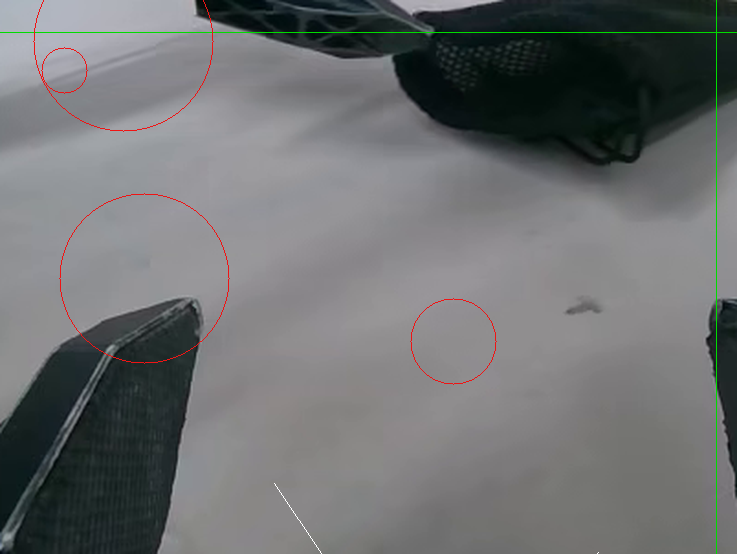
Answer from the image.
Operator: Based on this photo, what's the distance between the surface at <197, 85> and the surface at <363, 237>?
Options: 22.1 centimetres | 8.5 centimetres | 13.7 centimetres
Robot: 13.7 centimetres
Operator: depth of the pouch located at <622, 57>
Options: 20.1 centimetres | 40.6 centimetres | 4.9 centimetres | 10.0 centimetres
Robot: 20.1 centimetres
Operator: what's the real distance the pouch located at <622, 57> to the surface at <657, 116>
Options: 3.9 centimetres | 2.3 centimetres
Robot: 2.3 centimetres
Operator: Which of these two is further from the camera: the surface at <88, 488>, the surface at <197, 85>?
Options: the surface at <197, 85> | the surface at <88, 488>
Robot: the surface at <197, 85>
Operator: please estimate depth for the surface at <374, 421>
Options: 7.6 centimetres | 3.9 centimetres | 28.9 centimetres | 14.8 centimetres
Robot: 14.8 centimetres
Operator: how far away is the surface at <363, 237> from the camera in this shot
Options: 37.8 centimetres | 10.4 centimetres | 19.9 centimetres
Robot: 19.9 centimetres
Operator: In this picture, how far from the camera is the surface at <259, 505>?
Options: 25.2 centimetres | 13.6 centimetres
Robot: 13.6 centimetres
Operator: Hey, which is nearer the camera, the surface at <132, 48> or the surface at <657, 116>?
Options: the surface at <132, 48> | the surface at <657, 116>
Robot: the surface at <657, 116>
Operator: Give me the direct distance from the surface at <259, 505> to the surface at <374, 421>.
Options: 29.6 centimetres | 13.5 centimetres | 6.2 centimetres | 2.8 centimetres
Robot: 2.8 centimetres
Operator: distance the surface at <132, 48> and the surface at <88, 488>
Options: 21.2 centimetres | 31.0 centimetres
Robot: 31.0 centimetres
